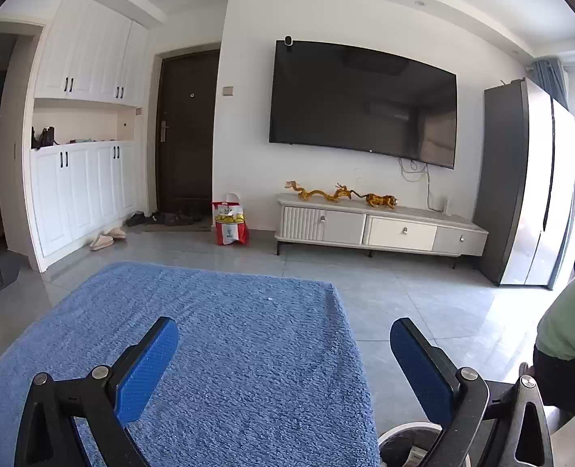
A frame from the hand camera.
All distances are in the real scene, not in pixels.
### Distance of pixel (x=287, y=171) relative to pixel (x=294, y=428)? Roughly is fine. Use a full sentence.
In the real scene, pixel (x=294, y=428) and pixel (x=287, y=171) are separated by 183 centimeters, point to point.

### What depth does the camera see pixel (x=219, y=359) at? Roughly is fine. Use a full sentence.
The z-distance from the camera to pixel (x=219, y=359) is 31 centimeters.

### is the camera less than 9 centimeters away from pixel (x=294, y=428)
No

